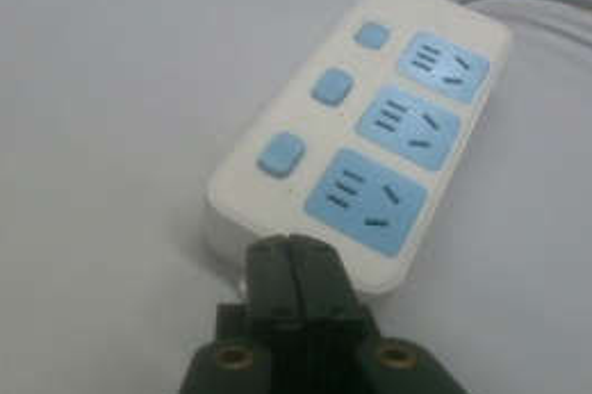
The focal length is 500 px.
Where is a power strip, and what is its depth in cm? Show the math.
Pixel: (338, 167)
Opposite edges: (276, 100), (447, 180)
Apparent span = sqrt((447 - 276)^2 + (180 - 100)^2) = 189 px
Physical span ≈ 6.9 cm
Depth = focal length * physical span / apparent span = 500 * 6.9 / 189 = 18.3 cm
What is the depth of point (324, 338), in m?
0.081
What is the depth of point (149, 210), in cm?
18.9
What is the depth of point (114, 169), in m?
0.197
